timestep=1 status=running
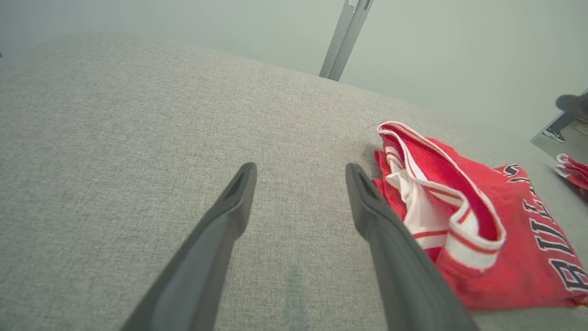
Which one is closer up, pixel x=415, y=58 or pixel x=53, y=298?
pixel x=53, y=298
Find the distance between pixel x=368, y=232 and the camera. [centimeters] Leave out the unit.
7.9
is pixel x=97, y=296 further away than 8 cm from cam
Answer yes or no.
Yes.
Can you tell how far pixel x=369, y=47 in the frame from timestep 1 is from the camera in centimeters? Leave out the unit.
67.8
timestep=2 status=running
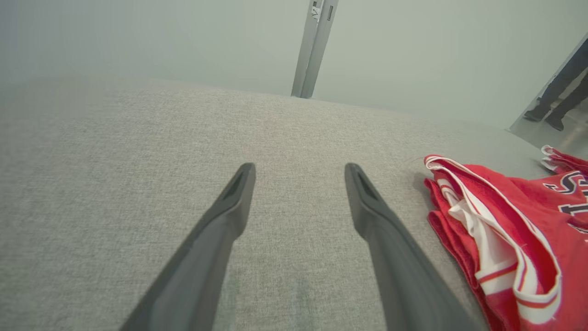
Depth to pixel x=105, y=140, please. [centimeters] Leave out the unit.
21.8
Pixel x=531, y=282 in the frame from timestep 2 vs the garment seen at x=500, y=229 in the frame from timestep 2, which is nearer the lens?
pixel x=531, y=282 in the frame from timestep 2
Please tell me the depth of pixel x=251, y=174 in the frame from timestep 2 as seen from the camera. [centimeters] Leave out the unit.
9.6
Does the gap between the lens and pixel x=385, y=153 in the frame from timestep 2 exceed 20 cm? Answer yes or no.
Yes.
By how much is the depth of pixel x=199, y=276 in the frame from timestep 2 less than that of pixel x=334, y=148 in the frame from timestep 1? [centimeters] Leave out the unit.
19.0
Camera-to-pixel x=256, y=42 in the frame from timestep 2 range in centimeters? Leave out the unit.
59.7
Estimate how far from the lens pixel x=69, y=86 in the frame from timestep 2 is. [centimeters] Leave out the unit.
29.0
